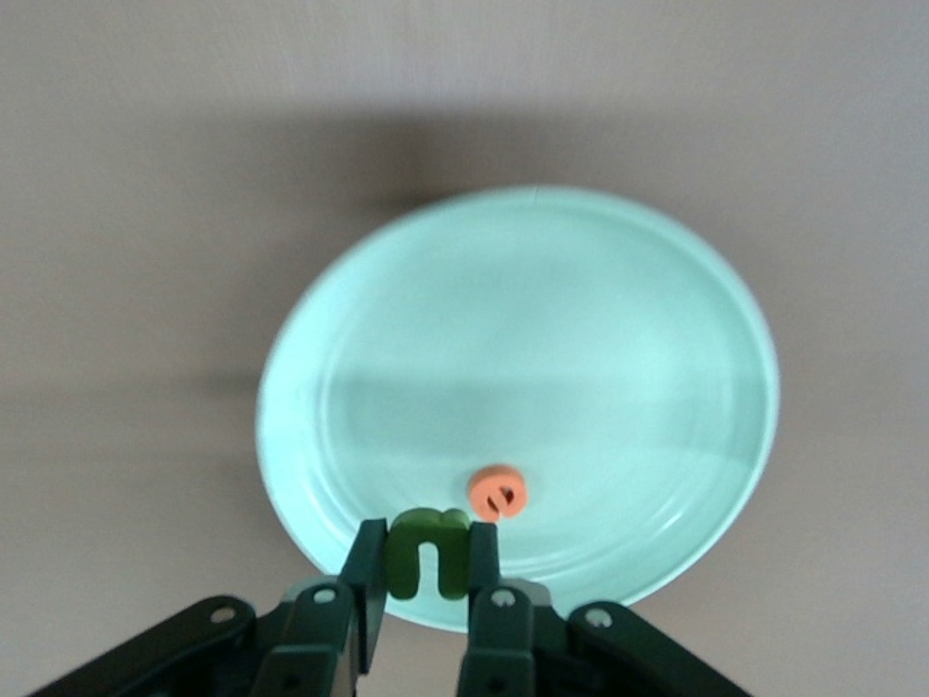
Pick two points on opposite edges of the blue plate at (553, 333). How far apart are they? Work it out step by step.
Real size ≈ 19.2 cm
Opposite edges: (273, 350), (772, 435)
Apparent size = √((772 - 273)² + (435 - 350)²) = 506 px
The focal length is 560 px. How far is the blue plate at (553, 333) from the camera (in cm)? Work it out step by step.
Distance from the camera = focal length · real size / apparent size = 560 · 19.2 / 506 = 21.2 cm
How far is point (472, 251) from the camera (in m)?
0.202
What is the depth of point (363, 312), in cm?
20.9
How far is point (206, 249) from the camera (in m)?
0.204
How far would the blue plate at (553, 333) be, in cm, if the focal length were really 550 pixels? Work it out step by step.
Distance from the camera = focal length · real size / apparent size = 550 · 19.2 / 506 = 20.9 cm
